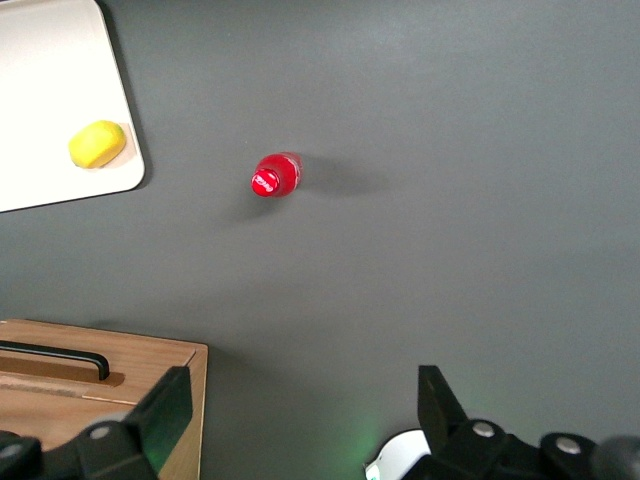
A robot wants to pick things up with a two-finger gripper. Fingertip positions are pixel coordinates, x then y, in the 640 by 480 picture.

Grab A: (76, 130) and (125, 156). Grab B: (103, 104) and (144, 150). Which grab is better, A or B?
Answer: A

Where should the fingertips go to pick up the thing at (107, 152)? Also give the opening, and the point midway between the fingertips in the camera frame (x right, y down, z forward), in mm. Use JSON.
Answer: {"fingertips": [[82, 122], [119, 166]], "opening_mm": 74, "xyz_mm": [-310, -133, 531]}

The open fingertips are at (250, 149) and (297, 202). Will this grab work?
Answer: Yes

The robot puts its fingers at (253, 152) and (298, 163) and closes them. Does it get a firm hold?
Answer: No

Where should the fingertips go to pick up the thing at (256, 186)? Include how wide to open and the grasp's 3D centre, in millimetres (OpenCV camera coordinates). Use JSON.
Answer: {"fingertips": [[247, 172], [298, 181]], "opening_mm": 58, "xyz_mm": [-59, -73, 441]}

